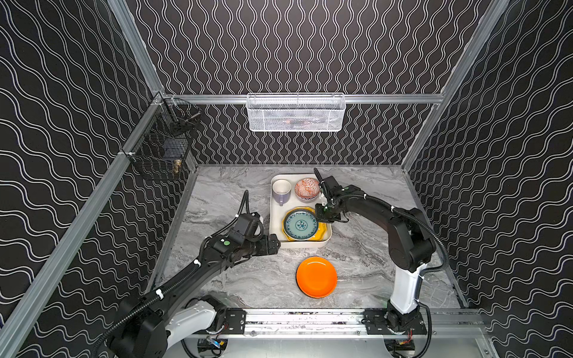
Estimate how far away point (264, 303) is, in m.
0.80
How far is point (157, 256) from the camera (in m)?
0.94
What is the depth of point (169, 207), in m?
1.03
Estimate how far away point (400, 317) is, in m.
0.65
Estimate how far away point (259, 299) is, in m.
0.81
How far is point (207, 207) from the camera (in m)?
1.06
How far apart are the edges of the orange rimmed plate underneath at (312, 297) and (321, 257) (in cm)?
14.8
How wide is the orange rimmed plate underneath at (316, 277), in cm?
15.1
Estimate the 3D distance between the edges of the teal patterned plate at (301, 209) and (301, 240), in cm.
14.4
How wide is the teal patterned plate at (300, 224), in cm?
14.7
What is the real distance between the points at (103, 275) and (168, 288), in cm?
36.5
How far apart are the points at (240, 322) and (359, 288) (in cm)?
44.6
